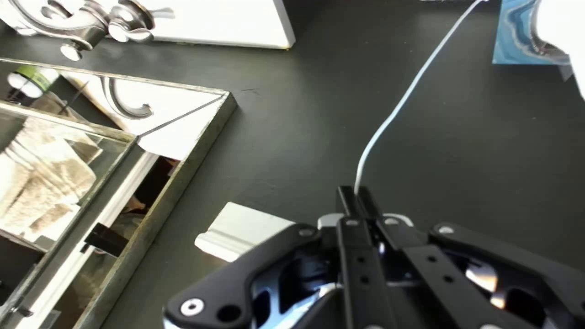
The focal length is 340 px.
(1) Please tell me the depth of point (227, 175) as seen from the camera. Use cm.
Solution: 39.9 cm
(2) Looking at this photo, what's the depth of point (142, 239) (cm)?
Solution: 36.9 cm
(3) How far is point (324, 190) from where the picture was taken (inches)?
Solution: 13.8 in
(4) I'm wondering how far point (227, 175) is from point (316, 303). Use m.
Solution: 0.322 m
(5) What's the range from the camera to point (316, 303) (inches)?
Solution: 3.5 in
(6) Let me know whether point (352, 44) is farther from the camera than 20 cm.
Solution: yes
